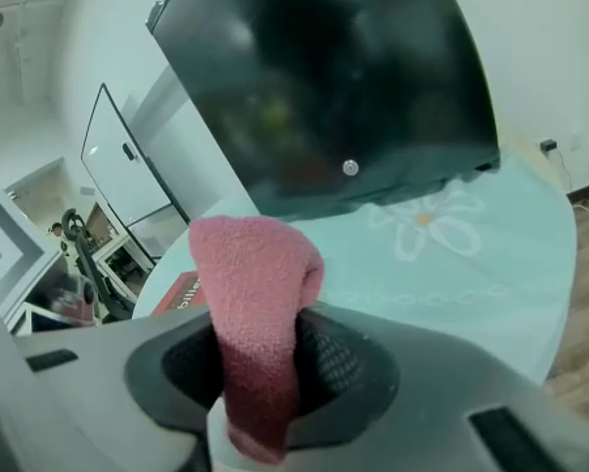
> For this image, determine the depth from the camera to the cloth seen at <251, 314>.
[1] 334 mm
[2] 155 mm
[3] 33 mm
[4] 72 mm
[4] 72 mm
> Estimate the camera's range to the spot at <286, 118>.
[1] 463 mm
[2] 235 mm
[2] 235 mm
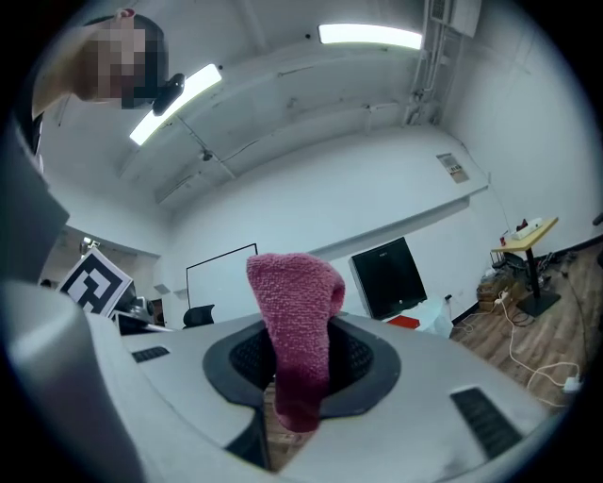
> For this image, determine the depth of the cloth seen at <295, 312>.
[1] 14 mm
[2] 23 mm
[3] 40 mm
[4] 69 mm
[4] 69 mm
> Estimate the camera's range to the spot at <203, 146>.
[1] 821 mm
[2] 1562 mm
[2] 1562 mm
